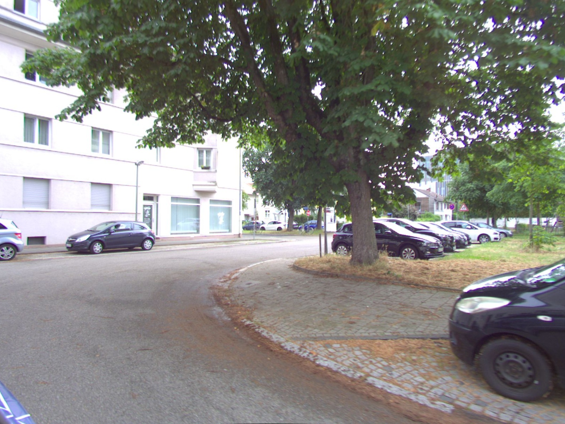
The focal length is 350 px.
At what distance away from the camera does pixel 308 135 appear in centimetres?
897

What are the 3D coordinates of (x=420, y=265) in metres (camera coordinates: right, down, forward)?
(3.38, 1.28, 8.77)

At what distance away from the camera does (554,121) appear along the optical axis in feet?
27.2

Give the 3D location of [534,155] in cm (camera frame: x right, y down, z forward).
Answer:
(657, -143, 935)

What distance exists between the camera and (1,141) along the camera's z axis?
15806mm

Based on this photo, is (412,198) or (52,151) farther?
(52,151)

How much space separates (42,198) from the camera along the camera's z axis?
56.6ft

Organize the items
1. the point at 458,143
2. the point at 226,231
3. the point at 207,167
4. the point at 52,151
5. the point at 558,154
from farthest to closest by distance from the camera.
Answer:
1. the point at 226,231
2. the point at 207,167
3. the point at 52,151
4. the point at 458,143
5. the point at 558,154

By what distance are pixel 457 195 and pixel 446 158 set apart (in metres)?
23.8

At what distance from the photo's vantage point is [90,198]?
745 inches

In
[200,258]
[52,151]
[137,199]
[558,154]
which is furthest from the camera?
[137,199]

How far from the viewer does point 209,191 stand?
25.2 meters

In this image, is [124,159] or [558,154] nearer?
[558,154]

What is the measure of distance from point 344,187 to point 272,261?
5055 millimetres

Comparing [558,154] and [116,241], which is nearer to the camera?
[558,154]

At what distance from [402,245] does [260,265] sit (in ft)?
16.4

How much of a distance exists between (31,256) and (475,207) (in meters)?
36.3

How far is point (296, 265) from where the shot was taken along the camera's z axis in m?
10.4

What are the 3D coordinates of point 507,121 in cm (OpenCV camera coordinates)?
(647, -253, 1027)

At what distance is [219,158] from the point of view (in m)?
26.4

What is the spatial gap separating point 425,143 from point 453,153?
310cm

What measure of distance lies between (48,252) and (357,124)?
15.9 metres

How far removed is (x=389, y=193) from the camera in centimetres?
978
